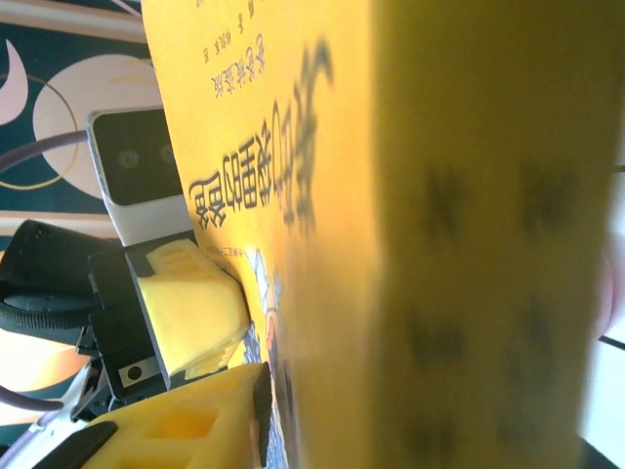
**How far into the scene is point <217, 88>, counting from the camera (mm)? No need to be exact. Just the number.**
99

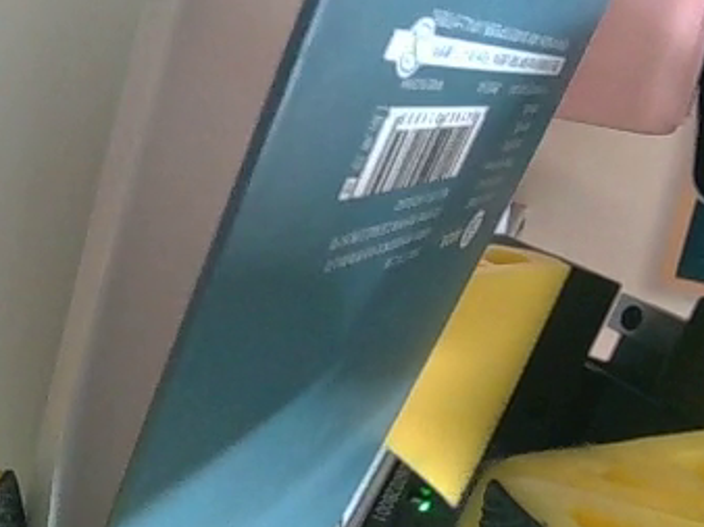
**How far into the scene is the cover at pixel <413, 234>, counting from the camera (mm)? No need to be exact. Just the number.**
105

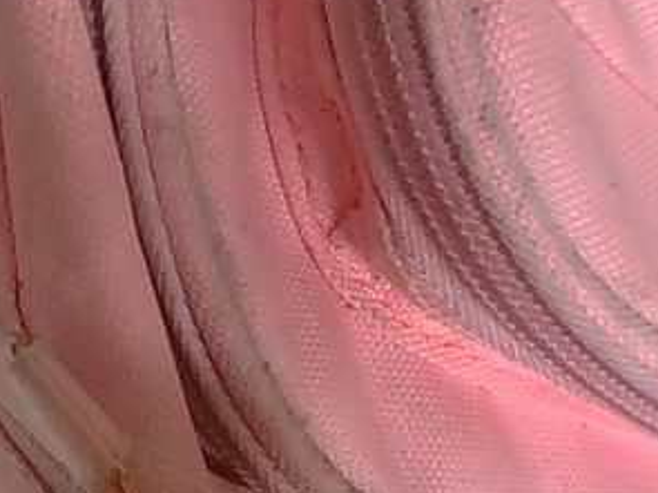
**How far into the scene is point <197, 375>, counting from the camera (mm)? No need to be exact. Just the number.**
84

